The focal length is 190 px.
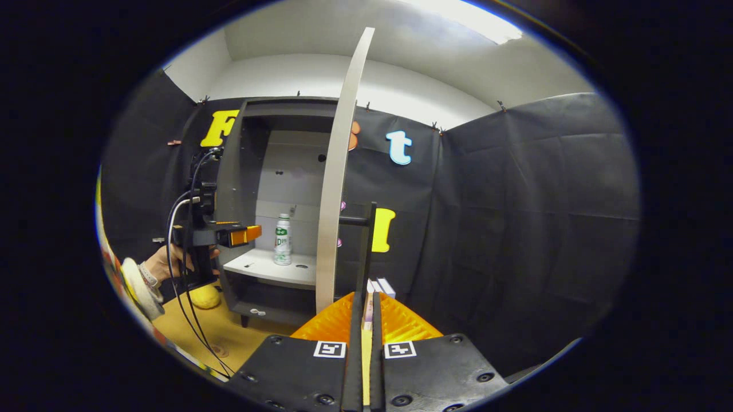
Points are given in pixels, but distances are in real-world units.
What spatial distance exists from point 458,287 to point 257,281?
40.11 inches

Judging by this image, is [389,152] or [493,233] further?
[389,152]

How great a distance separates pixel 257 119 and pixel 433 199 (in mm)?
1058

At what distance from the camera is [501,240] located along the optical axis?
26.37 inches

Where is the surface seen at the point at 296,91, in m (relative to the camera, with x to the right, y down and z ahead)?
(-0.459, -0.872, 0.885)

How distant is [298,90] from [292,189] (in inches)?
31.94

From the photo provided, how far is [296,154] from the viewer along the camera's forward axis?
0.723m

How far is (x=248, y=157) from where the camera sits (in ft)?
1.792

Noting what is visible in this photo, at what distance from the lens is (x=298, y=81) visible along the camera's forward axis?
878 millimetres

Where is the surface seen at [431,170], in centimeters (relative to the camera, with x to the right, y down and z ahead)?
(40.8, -28.9, 110.8)

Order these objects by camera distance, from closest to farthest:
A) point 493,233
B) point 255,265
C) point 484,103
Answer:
point 255,265
point 493,233
point 484,103

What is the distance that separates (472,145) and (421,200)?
0.496 m

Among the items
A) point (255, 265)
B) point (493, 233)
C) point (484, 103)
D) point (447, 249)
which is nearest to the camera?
point (255, 265)

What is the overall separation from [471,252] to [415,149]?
2.532 ft

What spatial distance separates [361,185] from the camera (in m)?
1.008

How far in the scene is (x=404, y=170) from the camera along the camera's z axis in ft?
3.503

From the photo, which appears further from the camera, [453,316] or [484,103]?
[484,103]

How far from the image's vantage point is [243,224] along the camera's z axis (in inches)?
22.69

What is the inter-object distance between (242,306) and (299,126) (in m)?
0.810

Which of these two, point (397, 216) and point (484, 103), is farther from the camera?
point (484, 103)

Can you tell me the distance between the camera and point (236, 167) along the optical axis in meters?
0.481

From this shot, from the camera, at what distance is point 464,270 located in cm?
84.1

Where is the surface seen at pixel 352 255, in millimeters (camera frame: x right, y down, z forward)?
(-83, 272, 949)
